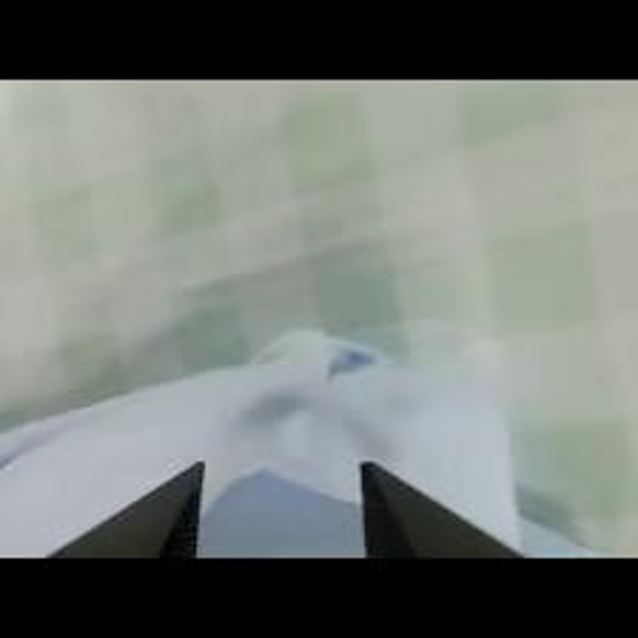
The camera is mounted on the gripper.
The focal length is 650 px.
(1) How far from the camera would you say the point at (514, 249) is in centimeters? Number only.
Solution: 27.8
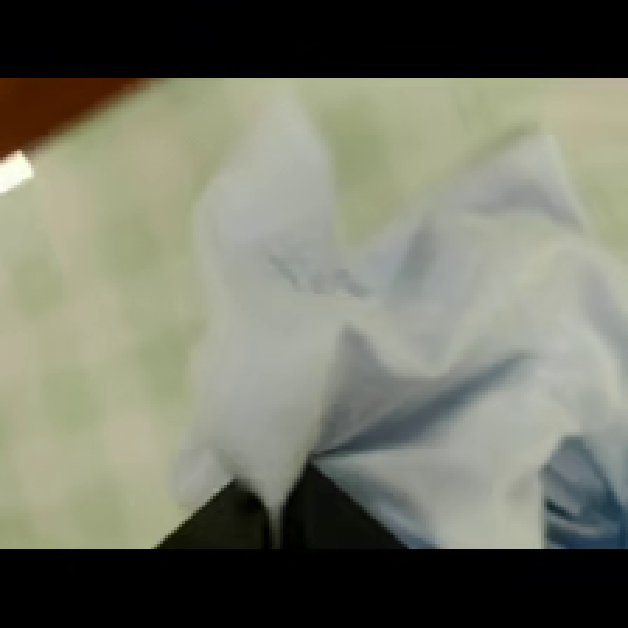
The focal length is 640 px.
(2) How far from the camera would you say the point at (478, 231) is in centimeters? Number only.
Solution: 34.5
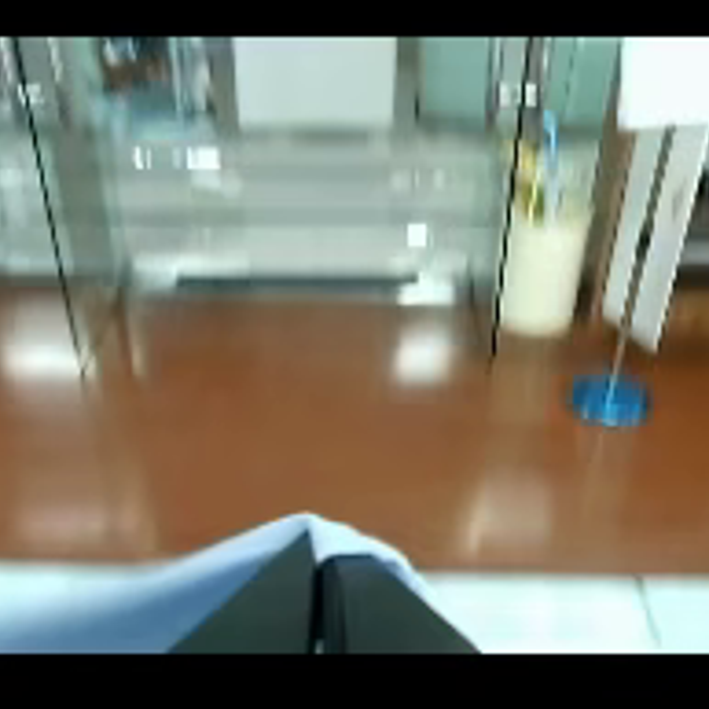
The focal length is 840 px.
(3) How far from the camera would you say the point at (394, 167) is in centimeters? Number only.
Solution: 151.1
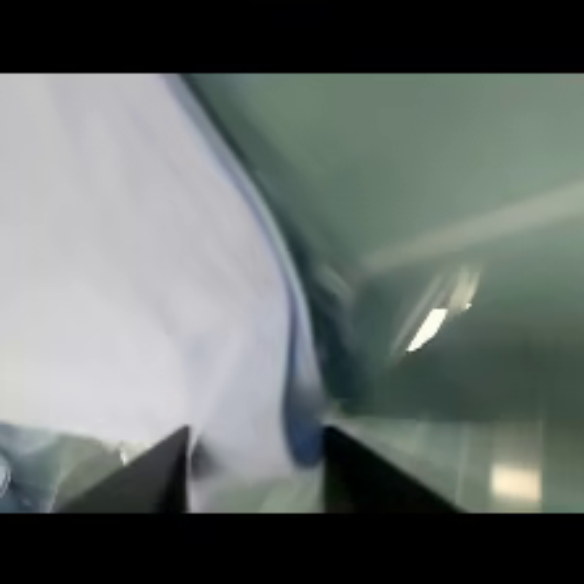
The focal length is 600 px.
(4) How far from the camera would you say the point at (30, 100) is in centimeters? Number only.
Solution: 16.0
